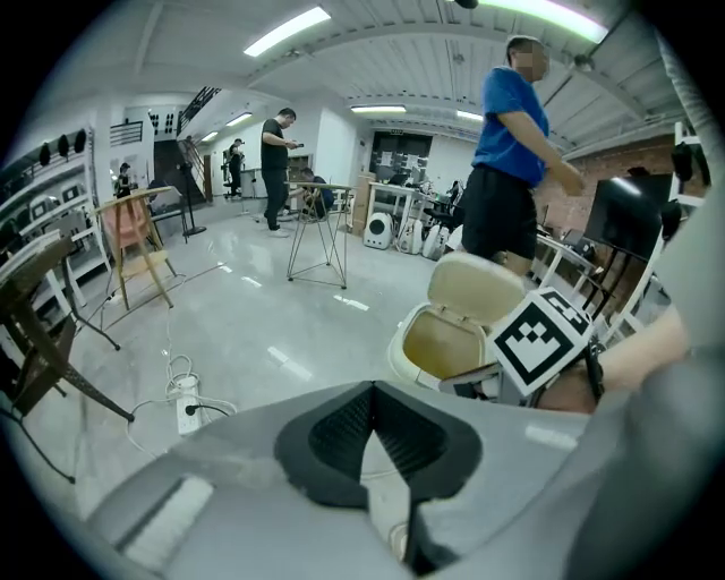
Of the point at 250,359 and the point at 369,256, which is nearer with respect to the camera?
the point at 250,359

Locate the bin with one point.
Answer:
(436, 341)

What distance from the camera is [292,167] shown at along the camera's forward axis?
324.6 centimetres

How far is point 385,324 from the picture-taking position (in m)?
0.967

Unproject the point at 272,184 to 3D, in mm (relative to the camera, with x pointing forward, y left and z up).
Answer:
(1809, 1187, 1381)

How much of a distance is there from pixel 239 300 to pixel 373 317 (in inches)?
33.03

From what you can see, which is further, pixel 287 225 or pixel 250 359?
pixel 287 225

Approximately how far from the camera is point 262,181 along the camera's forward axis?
3467 millimetres

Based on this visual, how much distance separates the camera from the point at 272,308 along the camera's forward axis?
0.926 meters

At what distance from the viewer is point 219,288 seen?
3.242 ft

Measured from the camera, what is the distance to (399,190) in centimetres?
188.5

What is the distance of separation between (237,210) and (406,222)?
3.507 meters

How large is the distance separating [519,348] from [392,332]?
81.5cm

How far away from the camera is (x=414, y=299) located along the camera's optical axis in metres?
1.225

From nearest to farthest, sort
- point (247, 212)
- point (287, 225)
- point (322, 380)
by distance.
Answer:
point (322, 380)
point (287, 225)
point (247, 212)

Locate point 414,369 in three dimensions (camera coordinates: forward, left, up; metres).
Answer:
(0.291, -0.088, -0.141)

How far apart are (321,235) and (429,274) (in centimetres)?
150.7

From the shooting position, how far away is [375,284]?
1328 mm
